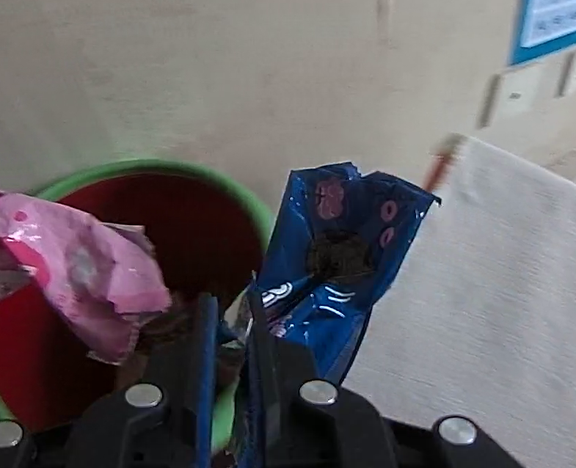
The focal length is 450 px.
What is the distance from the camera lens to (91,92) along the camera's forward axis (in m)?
0.311

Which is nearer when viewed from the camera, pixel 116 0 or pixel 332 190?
pixel 332 190

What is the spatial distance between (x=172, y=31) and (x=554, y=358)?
1.170 feet

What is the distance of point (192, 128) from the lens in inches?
15.00

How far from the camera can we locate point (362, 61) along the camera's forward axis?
399mm

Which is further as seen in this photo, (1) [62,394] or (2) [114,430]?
(1) [62,394]

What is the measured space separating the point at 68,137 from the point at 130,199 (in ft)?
0.254

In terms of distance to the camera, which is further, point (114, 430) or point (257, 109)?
point (257, 109)

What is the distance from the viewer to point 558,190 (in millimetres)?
325

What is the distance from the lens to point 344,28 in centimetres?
36.0

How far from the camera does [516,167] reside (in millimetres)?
341

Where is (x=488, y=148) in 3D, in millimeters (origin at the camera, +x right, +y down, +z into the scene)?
(173, -69, 355)

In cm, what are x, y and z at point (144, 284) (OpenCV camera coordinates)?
(-6.1, 2.2, 18.7)

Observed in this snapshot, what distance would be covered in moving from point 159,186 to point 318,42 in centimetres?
18.4

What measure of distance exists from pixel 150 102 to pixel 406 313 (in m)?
0.253

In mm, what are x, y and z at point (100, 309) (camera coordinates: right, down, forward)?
(-77, 33, 174)

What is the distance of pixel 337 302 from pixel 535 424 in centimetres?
20.0

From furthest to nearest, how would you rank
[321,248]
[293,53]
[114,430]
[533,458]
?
[293,53] > [533,458] > [321,248] > [114,430]

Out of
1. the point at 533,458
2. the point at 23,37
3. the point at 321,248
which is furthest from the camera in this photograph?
the point at 23,37

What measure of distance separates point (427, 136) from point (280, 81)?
238 millimetres

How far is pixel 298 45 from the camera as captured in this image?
0.357 m

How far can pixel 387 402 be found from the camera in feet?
0.852

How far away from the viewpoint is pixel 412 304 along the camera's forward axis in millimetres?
292
